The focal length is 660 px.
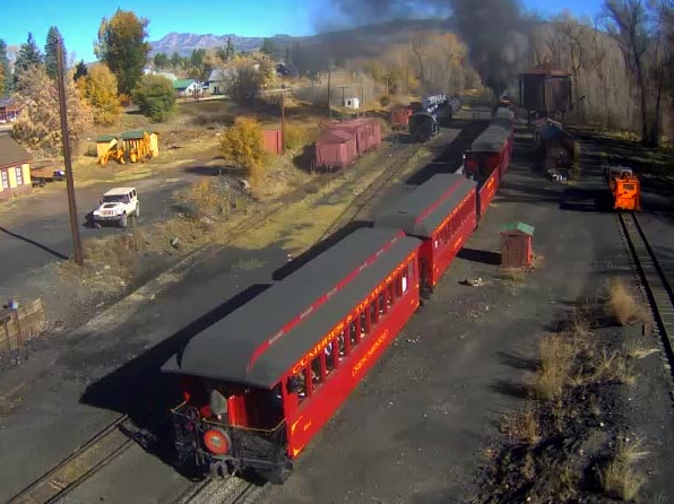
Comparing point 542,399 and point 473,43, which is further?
point 473,43

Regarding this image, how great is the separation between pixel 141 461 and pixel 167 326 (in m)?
6.96

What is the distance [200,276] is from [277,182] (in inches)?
621

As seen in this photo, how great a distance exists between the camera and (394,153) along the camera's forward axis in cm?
4943

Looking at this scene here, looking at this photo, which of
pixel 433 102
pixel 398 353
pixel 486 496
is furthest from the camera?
pixel 433 102

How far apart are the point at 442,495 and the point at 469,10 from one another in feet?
204

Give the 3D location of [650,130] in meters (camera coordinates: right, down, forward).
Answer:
(26.26, -10.17, 55.55)

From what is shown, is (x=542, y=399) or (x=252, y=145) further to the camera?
(x=252, y=145)

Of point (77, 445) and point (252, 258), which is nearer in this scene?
point (77, 445)

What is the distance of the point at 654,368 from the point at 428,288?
6.22 meters

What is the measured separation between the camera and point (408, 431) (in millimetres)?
13125

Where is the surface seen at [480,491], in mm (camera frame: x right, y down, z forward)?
(2410, 4030, 11216)

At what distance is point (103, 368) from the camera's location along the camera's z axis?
16601 mm

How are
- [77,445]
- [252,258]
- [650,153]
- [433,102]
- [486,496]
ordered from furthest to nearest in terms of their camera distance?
[433,102] → [650,153] → [252,258] → [77,445] → [486,496]

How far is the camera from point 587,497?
10609 mm

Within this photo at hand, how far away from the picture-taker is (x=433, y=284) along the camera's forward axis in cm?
1928

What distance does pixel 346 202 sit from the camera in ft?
112

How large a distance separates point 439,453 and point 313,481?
2.43m

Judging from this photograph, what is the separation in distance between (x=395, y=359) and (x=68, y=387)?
7.85 m

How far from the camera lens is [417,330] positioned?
709 inches

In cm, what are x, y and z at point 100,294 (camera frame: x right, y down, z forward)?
(-791, 141, 2215)

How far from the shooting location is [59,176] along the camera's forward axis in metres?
42.0

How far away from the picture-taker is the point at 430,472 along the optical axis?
38.6 feet
